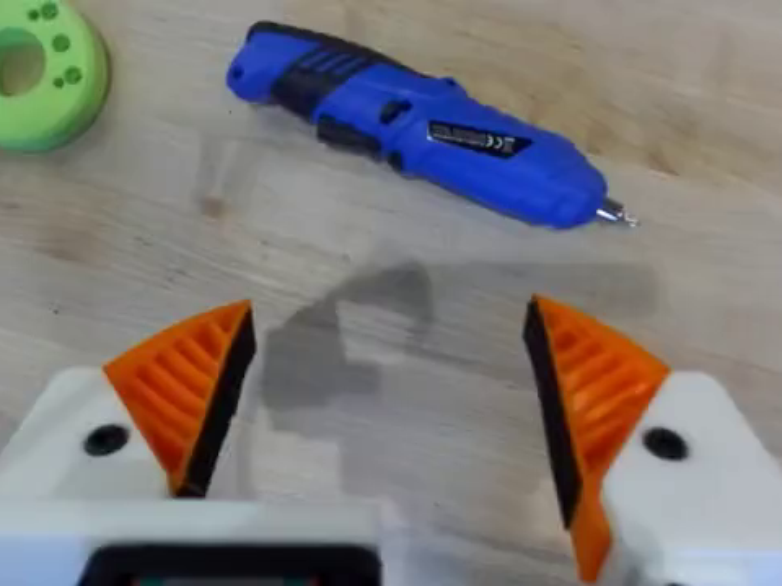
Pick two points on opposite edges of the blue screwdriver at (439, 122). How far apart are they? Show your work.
True size ≈ 5.2 cm
Endpoints: (417, 178), (456, 83)
Size in pixels = √((456 − 417)² + (178 − 83)²) = 103 px
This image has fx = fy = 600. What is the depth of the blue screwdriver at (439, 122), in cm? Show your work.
Distance = focal length × true size / size in pixels = 600 × 5.2 / 103 = 30.3 cm
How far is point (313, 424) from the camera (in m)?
0.334
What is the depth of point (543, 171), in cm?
29.0
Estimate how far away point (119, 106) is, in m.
0.343
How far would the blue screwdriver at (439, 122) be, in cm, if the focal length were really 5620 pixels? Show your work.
Distance = focal length × true size / size in pixels = 5620 × 5.2 / 103 = 283.7 cm
